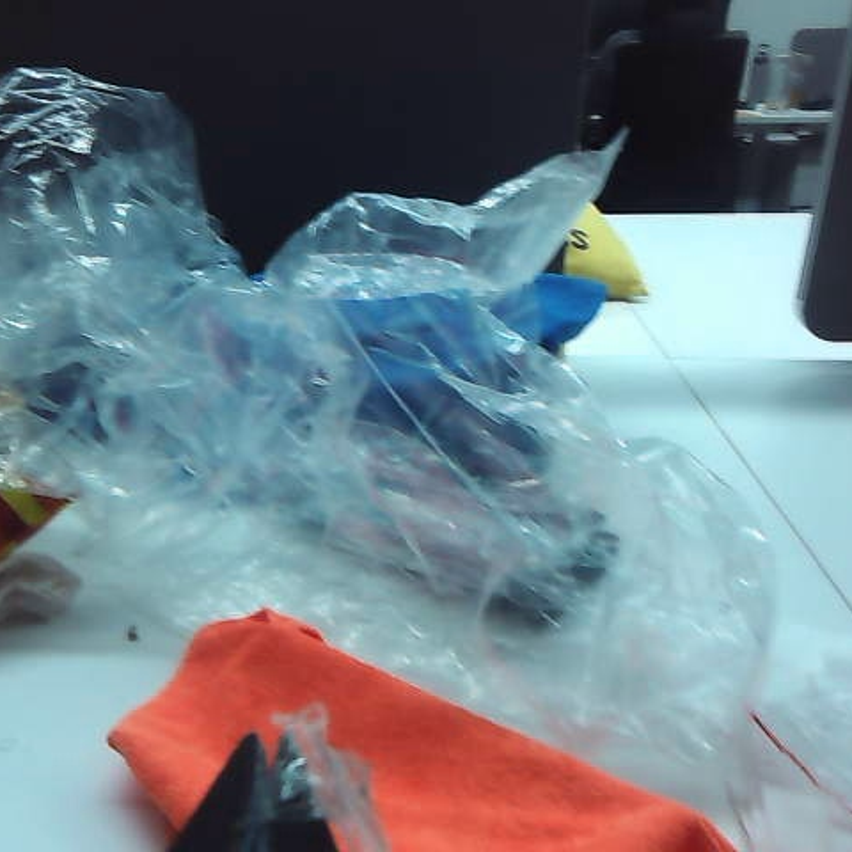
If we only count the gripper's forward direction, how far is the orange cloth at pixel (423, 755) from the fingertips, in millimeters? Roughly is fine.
131 millimetres

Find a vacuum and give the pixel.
vacuum not visible

